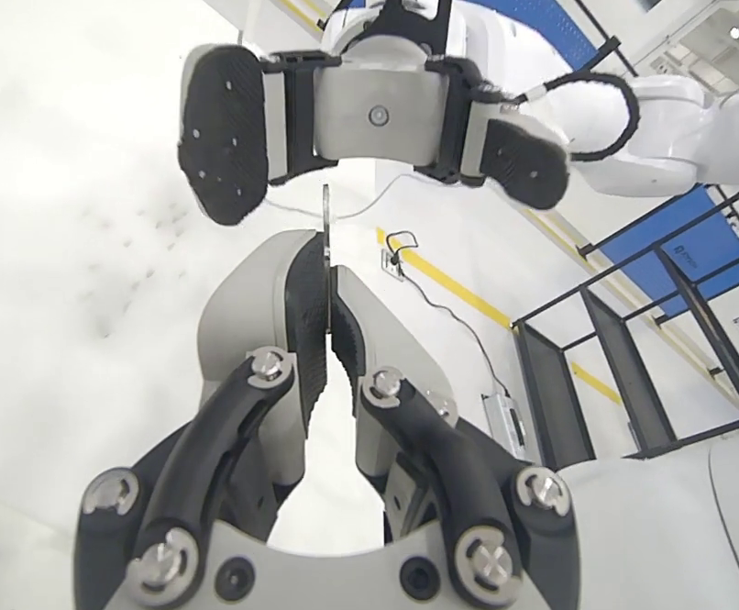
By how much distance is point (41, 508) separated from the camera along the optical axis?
181 mm

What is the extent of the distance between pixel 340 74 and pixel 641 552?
15.88 inches

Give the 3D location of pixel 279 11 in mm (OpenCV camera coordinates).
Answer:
(-536, -1756, 2450)

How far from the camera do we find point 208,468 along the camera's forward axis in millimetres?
73

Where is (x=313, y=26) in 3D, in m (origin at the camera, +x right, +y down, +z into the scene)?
(-0.356, -1.783, 2.648)

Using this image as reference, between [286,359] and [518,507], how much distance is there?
0.050m

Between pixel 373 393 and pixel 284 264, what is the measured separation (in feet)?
0.123

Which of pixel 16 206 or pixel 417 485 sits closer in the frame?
pixel 417 485

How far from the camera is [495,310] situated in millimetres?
2244

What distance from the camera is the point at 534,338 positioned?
7.248ft

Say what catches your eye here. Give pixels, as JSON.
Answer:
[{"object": "thin metal key", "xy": [327, 216]}]

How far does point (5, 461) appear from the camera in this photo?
0.583 feet

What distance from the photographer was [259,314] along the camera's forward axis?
9.3cm

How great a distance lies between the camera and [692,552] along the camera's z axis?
1.081 ft

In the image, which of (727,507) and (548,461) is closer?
(727,507)

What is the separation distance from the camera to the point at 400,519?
0.091 m

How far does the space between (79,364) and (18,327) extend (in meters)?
0.034

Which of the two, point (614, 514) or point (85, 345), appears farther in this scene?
point (614, 514)
